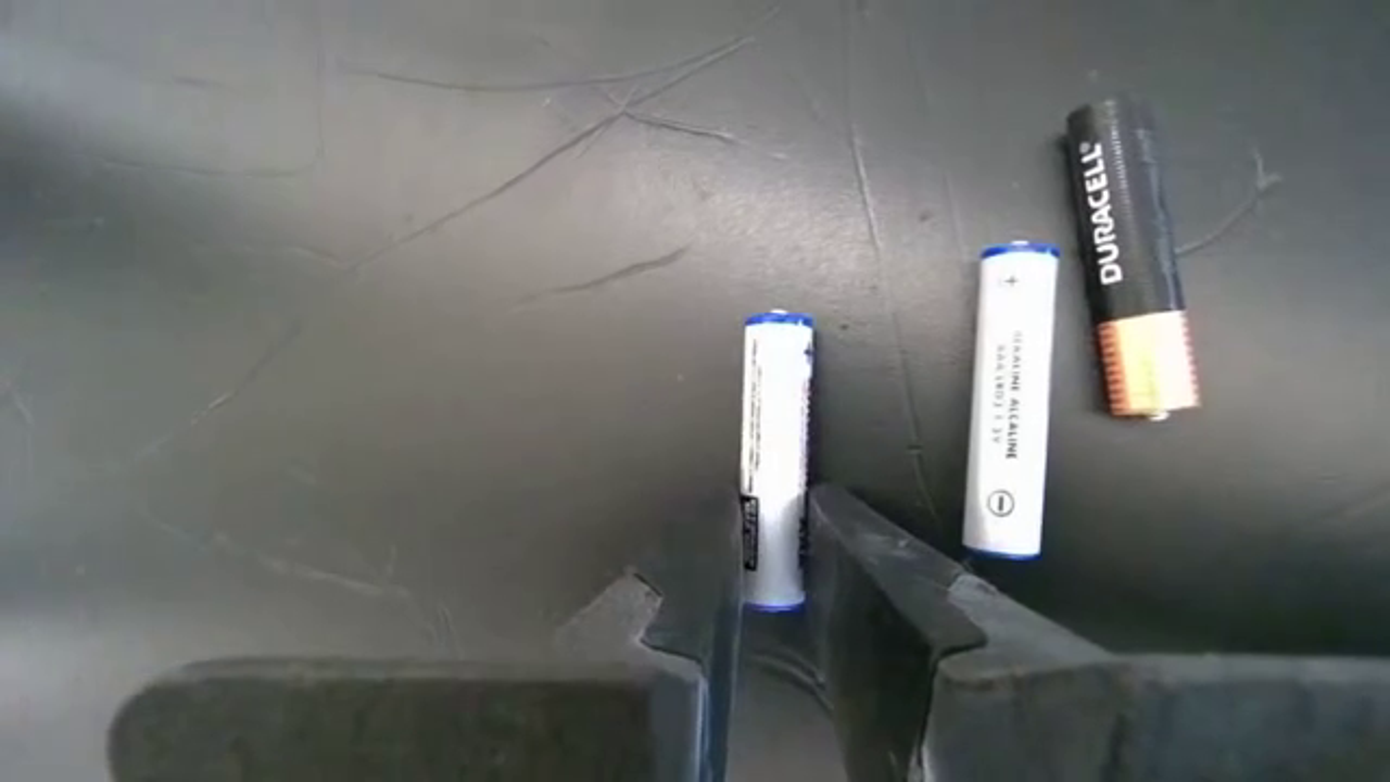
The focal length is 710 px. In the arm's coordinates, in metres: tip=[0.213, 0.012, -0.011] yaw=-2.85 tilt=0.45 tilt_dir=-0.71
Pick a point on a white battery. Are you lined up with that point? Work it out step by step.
White battery: at (776, 455)
Spot straight below the gripper: (775, 514)
Offset right in the image ≈ 0.001 m
Offset up in the image ≈ 0.009 m
Image right, in the arm's axes = (cos(yaw), sin(yaw)) = (cos(-2.85), sin(-2.85)) = (-0.958, -0.287)
Image up, in the arm's axes = (-sin(yaw), cos(yaw)) = (0.287, -0.958)
Move = offset right × image right + offset up × image up = 0.001 × (-0.958, -0.287) + 0.009 × (0.287, -0.958) = (0.002, -0.009) m
New position = tip + move = (0.213, 0.012) + (0.002, -0.009) = (0.215, 0.003) m
Distance to move = √(0.002² + (-0.009)²) = 0.009 m
Lined up (within 0.02 m)? 0.009 < 0.02, so yes
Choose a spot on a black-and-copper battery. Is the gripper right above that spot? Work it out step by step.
Black-and-copper battery: at (1132, 248)
Spot straight below the gripper: (775, 514)
Offset right in the image ≈ 0.050 m
Offset up in the image ≈ 0.038 m
Image right, in the arm's axes = (cos(yaw), sin(yaw)) = (cos(-2.85), sin(-2.85)) = (-0.958, -0.287)
Image up, in the arm's axes = (-sin(yaw), cos(yaw)) = (0.287, -0.958)
Move = offset right × image right + offset up × image up = 0.050 × (-0.958, -0.287) + 0.038 × (0.287, -0.958) = (-0.037, -0.051) m
New position = tip + move = (0.213, 0.012) + (-0.037, -0.051) = (0.176, -0.039) m
Distance to move = √((-0.037)² + (-0.051)²) = 0.063 m
Lined up (within 0.02 m)? 0.063 ≥ 0.02, so no
